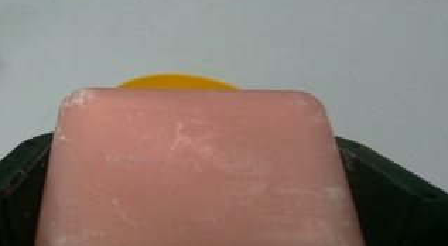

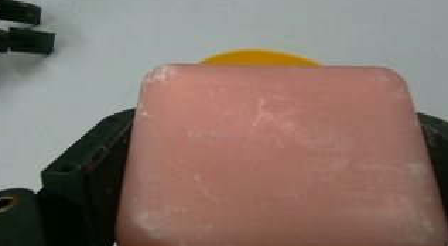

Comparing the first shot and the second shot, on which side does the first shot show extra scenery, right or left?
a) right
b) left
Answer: a)
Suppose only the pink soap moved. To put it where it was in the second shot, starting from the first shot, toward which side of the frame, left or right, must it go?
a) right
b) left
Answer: a)
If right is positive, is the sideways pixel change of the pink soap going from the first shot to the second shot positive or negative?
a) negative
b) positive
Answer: b)
